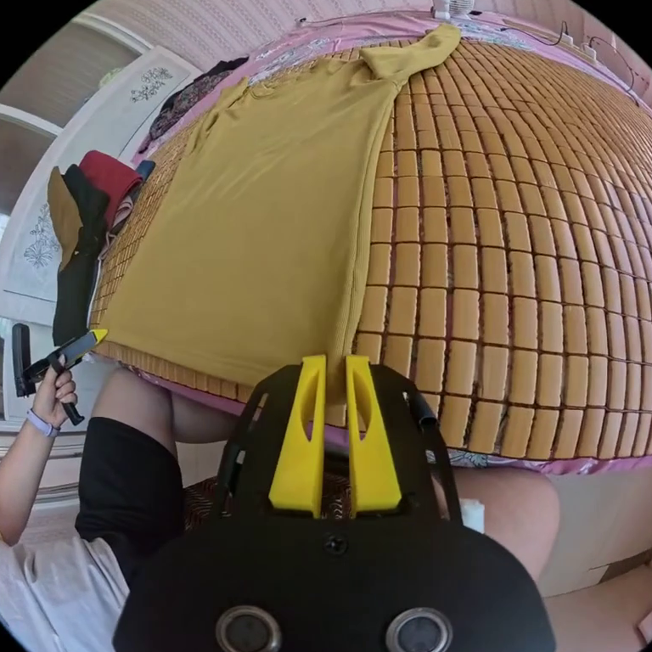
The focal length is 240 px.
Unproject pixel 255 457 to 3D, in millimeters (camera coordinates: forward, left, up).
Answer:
(65, 23, -41)

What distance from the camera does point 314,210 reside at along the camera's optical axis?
0.214 metres

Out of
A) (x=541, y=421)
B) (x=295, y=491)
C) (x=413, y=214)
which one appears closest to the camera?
(x=295, y=491)

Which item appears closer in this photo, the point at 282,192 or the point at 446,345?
the point at 446,345

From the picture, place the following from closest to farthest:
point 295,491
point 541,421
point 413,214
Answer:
point 295,491 < point 541,421 < point 413,214

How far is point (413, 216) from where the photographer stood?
0.187m

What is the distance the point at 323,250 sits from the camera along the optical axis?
0.655 feet

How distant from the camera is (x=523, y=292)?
140mm

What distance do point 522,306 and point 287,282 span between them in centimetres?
19.1

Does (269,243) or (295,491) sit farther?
(269,243)

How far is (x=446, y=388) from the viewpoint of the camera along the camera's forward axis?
0.492 ft

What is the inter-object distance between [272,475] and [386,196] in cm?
22.9

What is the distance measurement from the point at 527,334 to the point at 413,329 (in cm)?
8.8

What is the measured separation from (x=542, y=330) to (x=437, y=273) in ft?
0.301

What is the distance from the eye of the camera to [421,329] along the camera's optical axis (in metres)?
0.165

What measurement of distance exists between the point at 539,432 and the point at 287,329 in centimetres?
21.2

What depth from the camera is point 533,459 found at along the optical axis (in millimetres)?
112

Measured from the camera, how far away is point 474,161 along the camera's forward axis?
0.571ft

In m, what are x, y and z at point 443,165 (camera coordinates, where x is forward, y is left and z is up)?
(0.186, -0.111, 0.159)

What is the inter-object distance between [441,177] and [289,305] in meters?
0.184

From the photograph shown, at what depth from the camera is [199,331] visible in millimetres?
232

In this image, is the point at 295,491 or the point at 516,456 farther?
the point at 516,456

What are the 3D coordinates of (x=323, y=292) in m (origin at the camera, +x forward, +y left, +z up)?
(0.190, 0.002, 0.027)
